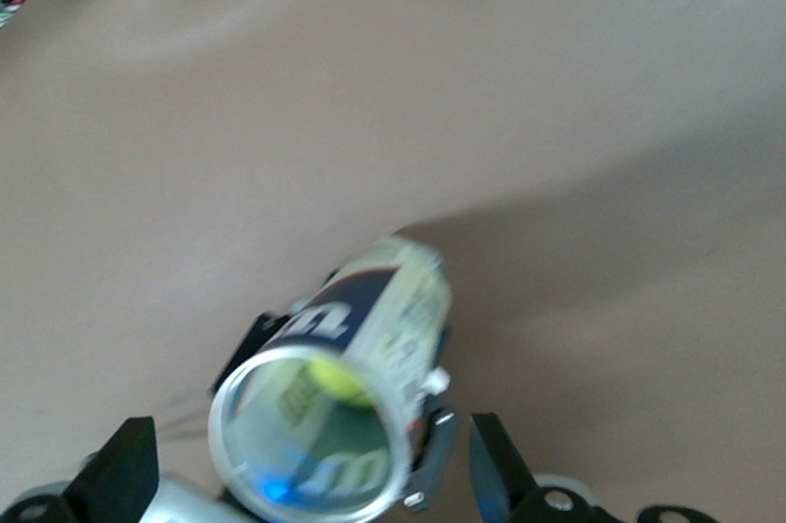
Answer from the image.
How far is it from the fingertips to the ball at x=325, y=384 (centimetres)? Number only. 10.7
